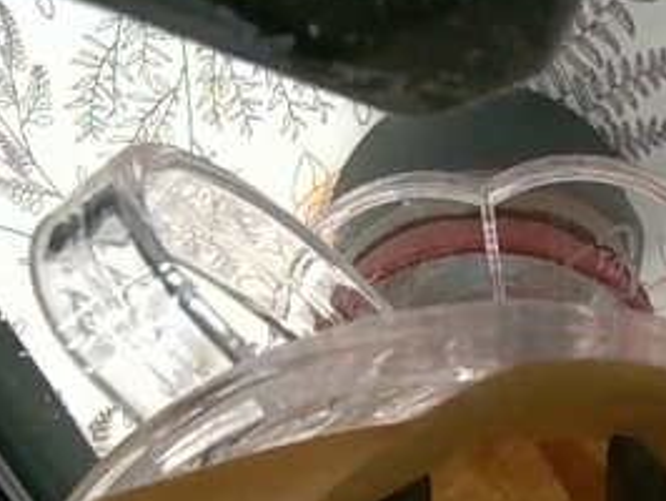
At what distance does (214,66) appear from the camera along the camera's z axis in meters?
0.292

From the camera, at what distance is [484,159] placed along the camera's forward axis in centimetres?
27.0

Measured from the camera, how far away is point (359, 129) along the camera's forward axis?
0.291 m

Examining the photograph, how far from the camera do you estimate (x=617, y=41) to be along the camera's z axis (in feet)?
0.895

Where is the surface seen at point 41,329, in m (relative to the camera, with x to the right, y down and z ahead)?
(-0.088, 0.025, 0.323)

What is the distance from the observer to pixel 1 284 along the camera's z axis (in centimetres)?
32.0

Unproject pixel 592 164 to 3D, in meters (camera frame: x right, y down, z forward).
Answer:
(0.073, -0.025, 0.272)

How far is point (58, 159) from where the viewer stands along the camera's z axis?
30.6 cm

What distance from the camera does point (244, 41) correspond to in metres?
0.055

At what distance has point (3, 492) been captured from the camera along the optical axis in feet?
1.147

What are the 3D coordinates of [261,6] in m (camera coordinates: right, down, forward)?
(-0.003, -0.012, 0.052)

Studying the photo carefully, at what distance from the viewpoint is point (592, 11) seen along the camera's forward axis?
0.892 ft
